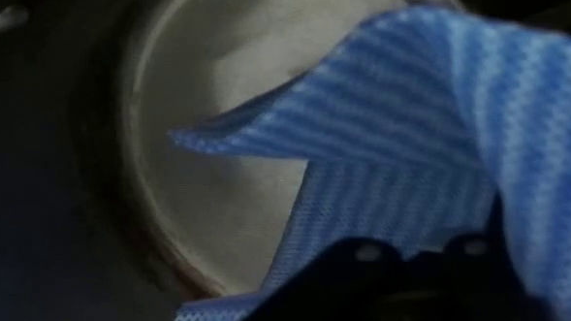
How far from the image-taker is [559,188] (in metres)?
0.11

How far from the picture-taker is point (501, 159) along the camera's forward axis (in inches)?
4.64

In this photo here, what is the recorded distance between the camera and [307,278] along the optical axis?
0.386ft

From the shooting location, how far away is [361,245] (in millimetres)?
124

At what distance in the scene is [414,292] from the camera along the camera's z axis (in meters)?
0.12

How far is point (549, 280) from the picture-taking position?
11.7 centimetres
